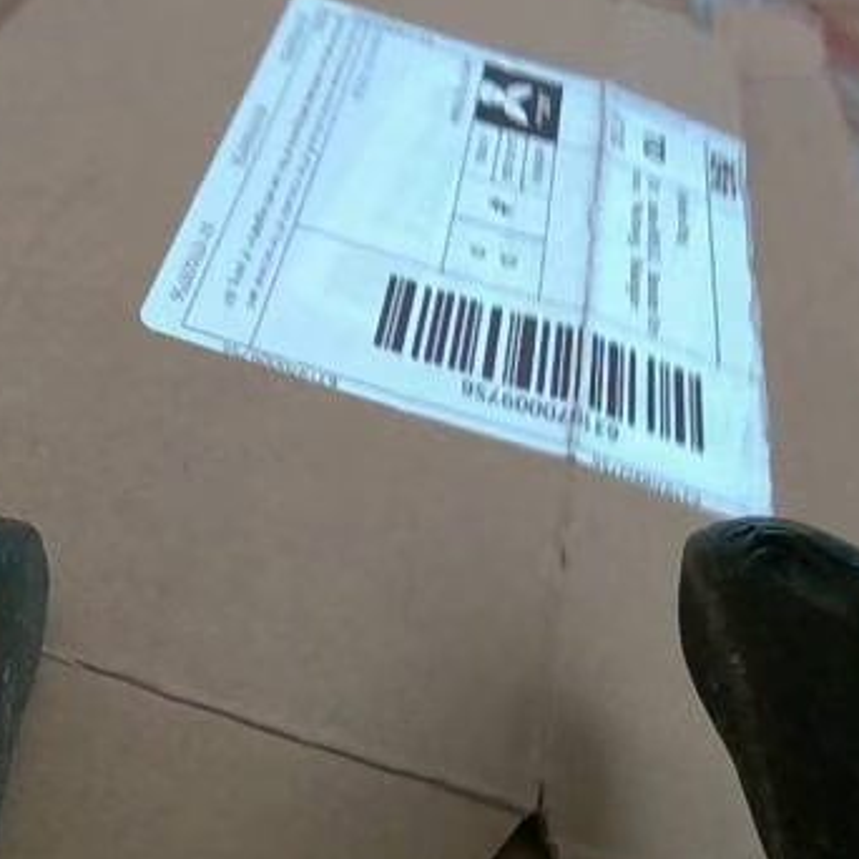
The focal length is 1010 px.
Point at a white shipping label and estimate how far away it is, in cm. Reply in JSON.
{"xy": [470, 237], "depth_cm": 16.5}
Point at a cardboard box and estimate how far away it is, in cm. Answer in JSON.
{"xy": [365, 639], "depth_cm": 11.4}
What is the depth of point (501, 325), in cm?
15.2
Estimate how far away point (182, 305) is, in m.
0.14
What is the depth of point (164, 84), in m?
0.18
